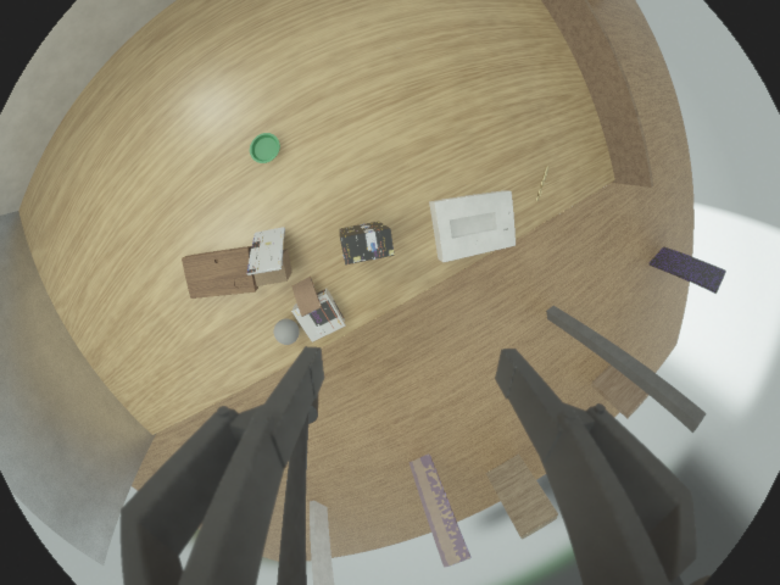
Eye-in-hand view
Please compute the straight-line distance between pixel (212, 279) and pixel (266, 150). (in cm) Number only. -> 28.5
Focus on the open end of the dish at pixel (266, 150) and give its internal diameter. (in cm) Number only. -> 5.4
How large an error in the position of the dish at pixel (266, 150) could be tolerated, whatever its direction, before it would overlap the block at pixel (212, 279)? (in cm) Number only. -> 16.8
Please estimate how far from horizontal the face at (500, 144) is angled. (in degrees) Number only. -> 0
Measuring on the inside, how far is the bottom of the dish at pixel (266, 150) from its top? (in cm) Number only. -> 1.1
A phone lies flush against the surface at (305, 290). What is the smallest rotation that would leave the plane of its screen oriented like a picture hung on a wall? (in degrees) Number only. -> 45
